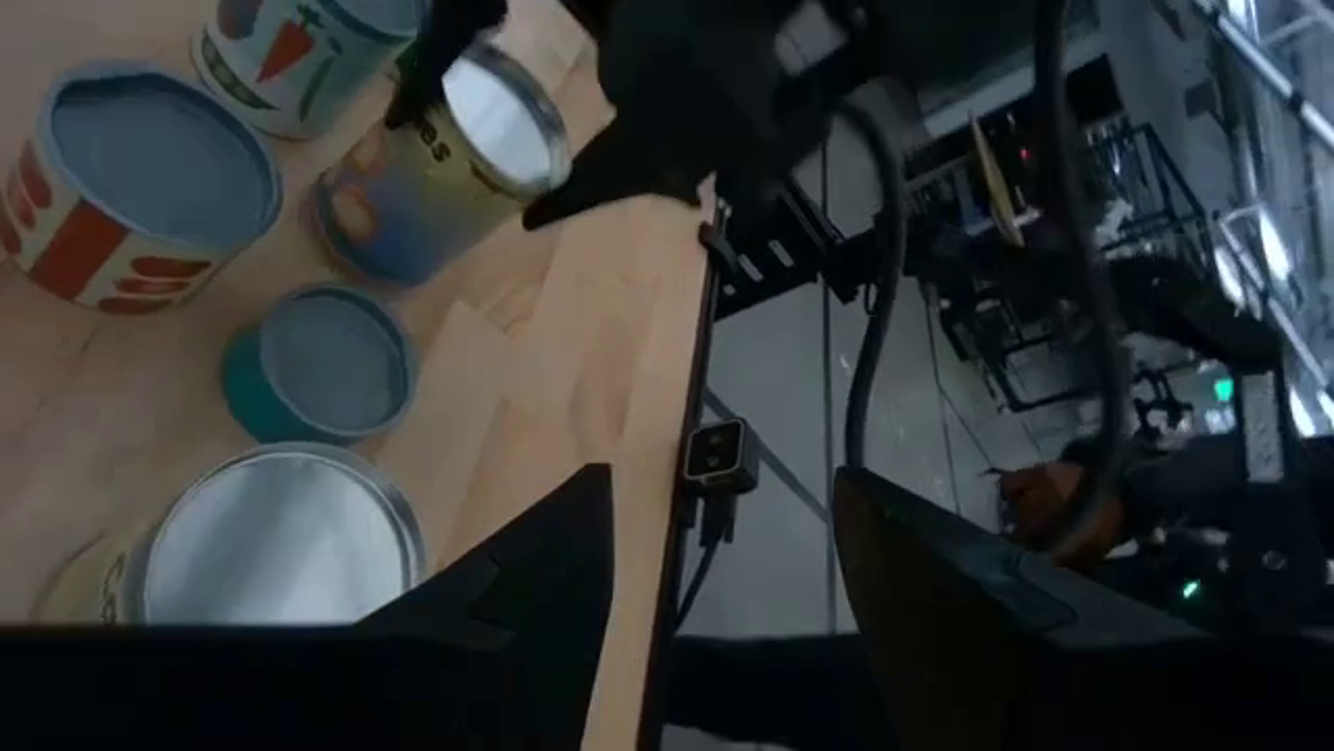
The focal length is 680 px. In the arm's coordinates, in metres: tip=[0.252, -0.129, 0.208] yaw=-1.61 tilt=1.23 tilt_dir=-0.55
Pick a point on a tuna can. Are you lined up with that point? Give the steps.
Tuna can: at (284, 543)
Going straight down, the gripper lands at: (318, 625)
Offset right in the image: about -0.015 m
Offset up in the image: about 0.016 m
Image right, in the arm's axes = (cos(yaw), sin(yaw)) = (cos(-1.61), sin(-1.61)) = (-0.039, -0.999)
Image up, in the arm's axes = (-sin(yaw), cos(yaw)) = (0.999, -0.039)
Move = offset right * image right + offset up * image up = -0.015 * (-0.039, -0.999) + 0.016 * (0.999, -0.039) = (0.017, 0.014) m
Goal = tip + move = (0.252, -0.129) + (0.017, 0.014) = (0.269, -0.115) m
Distance to move = sqrt(0.017^2 + 0.014^2) = 0.022 m
Lined up (within 0.02 m)? 0.022 >= 0.02, so no
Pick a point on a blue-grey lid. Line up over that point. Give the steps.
Blue-grey lid: at (151, 147)
Going straight down, the gripper lands at: (318, 625)
Offset right in the image: about -0.081 m
Offset up in the image: about 0.139 m
Image right, in the arm's axes = (cos(yaw), sin(yaw)) = (cos(-1.61), sin(-1.61)) = (-0.039, -0.999)
Image up, in the arm's axes = (-sin(yaw), cos(yaw)) = (0.999, -0.039)
Move = offset right * image right + offset up * image up = -0.081 * (-0.039, -0.999) + 0.139 * (0.999, -0.039) = (0.142, 0.075) m
Goal = tip + move = (0.252, -0.129) + (0.142, 0.075) = (0.394, -0.054) m
Distance to move = sqrt(0.142^2 + 0.075^2) = 0.161 m
Lined up before the move (within 0.02 m)? 0.161 >= 0.02, so no
